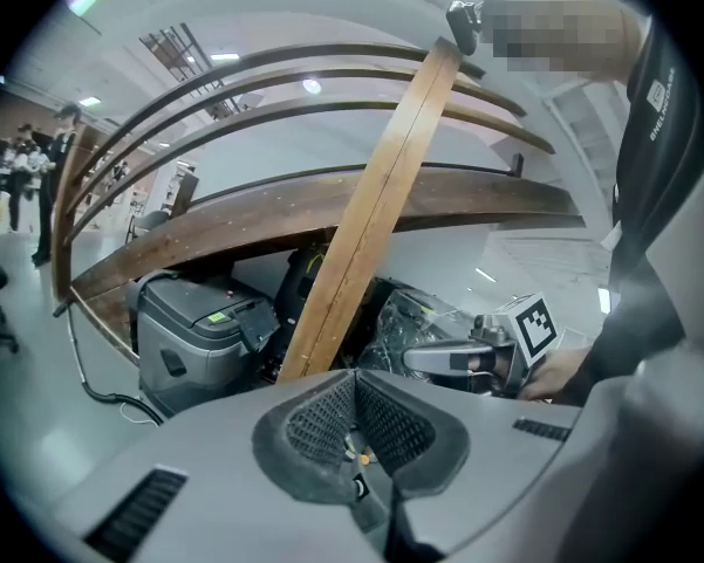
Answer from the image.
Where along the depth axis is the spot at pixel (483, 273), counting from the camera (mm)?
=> 2909mm
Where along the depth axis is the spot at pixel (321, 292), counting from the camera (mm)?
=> 525mm
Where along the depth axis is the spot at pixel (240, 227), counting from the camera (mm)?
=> 611mm
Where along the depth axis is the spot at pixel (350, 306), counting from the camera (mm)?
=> 542mm
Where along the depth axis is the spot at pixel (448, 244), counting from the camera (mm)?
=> 2209mm
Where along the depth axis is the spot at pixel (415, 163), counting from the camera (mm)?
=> 493mm
